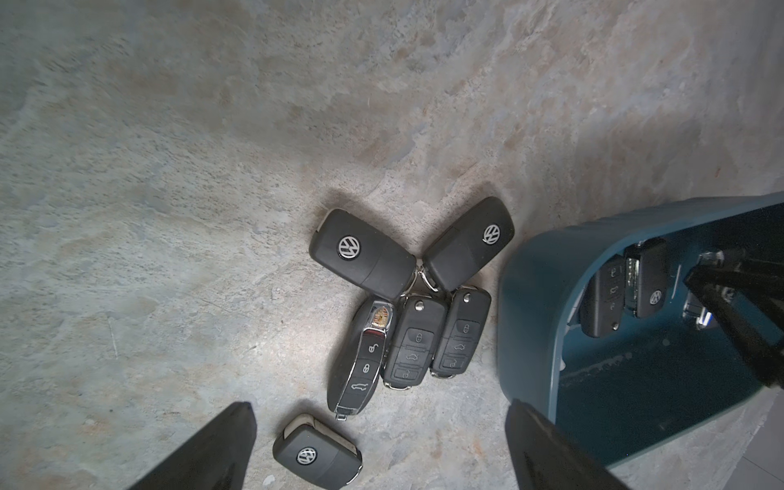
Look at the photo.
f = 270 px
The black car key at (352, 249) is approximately 3.2 cm in width.
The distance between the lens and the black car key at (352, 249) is 15.3 cm.
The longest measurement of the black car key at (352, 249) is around 6.2 cm.
